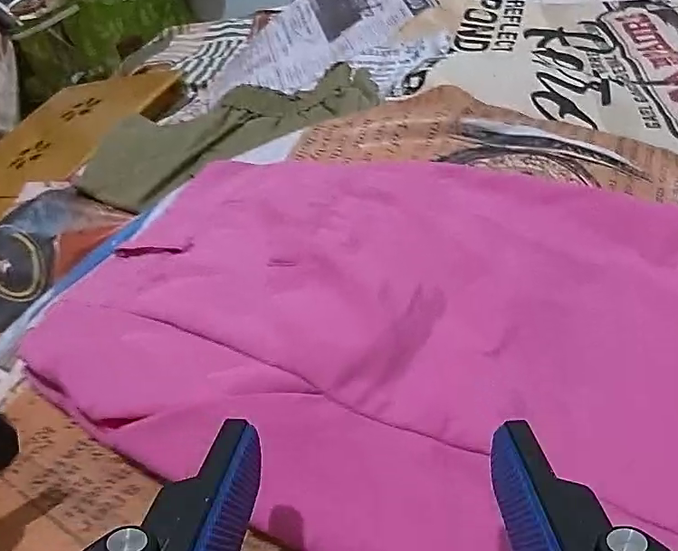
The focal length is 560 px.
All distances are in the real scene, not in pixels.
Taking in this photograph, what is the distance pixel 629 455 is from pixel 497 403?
5.1 cm

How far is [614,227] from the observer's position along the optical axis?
10.55 inches

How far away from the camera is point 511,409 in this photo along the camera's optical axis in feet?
0.589

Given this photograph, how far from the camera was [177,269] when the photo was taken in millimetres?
246

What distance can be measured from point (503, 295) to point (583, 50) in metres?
0.389

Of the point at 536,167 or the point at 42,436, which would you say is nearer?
the point at 42,436

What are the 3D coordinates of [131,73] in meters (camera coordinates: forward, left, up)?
(1.031, 0.425, 0.413)

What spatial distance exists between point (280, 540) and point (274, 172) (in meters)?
0.211

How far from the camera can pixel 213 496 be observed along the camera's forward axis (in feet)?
0.292

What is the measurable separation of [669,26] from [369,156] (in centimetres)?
40.4

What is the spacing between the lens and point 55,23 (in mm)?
1387

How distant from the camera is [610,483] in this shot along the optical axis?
15.6 centimetres

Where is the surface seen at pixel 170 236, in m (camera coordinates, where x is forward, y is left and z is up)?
(0.265, 0.083, 0.019)

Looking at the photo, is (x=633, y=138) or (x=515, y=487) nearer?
(x=515, y=487)

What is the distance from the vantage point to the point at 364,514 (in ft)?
0.461

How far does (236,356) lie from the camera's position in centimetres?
19.3

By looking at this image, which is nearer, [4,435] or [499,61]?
[4,435]

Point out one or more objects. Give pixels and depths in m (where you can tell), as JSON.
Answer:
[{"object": "olive-green garment", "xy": [226, 124], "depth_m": 0.565}, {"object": "wooden board", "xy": [35, 171]}, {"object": "pink pants", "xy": [434, 352], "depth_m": 0.201}]
